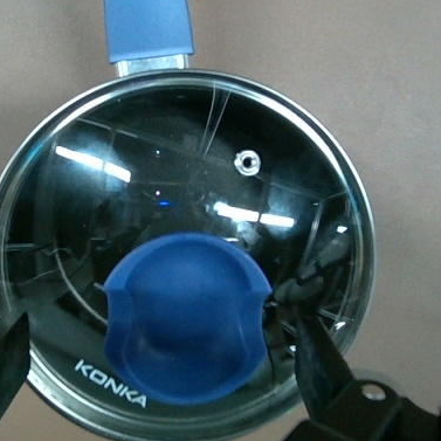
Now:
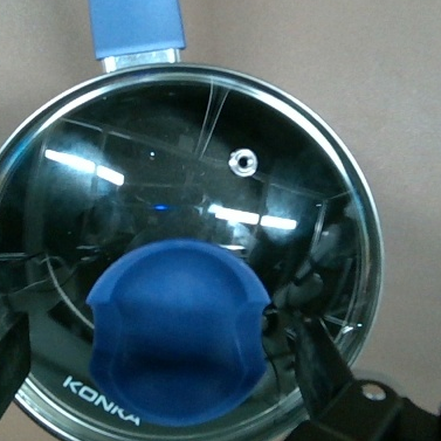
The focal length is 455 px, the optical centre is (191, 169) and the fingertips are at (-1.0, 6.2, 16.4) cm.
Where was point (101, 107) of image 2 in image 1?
[113, 108]
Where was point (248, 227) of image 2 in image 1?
[250, 223]
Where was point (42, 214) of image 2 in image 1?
[52, 208]
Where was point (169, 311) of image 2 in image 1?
[178, 299]
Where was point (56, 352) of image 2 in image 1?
[65, 339]
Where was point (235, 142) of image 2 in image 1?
[239, 143]
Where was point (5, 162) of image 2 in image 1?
[23, 158]
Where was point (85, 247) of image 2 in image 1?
[98, 238]
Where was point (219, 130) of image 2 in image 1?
[223, 131]
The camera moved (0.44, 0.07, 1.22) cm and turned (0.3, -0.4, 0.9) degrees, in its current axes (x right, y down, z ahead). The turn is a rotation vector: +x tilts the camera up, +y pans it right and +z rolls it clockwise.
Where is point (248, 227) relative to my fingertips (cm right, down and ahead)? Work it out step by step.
In image 1: (250, 223)
Lens distortion: small
Corrected for the turn = (250, 223) rotated by (-0.3, 0.4, -0.9) degrees = (254, 225)
Parallax in x = 254 − 248 = 6 px, too small to triangulate
Depth by eye ≈ 18.7 cm
Right of the camera = (x − centre x) × depth ÷ focal length = (248 − 191) × 18.7 ÷ 455 = 2.3 cm
Down from the camera = (y − centre y) × depth ÷ focal length = (227 − 169) × 18.7 ÷ 455 = 2.4 cm
Offset = (right, down, depth) − fingertips = (2.3, 2.4, 18.7) − (-1.0, 6.2, 16.4) = (3.3, -3.8, 2.3) cm
Between the fingers? no
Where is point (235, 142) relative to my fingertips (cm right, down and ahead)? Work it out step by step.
In image 1: (239, 143)
Lens distortion: small
Corrected for the turn = (239, 143) rotated by (-0.3, 0.4, -0.9) degrees = (242, 145)
Parallax in x = 242 − 235 = 7 px, too small to triangulate
Depth by eye ≈ 18.3 cm
Right of the camera = (x − centre x) × depth ÷ focal length = (235 − 191) × 18.3 ÷ 455 = 1.8 cm
Down from the camera = (y − centre y) × depth ÷ focal length = (142 − 169) × 18.3 ÷ 455 = -1.1 cm
Offset = (right, down, depth) − fingertips = (1.8, -1.1, 18.3) − (-1.0, 6.2, 16.4) = (2.8, -7.3, 1.9) cm
Between the fingers? no
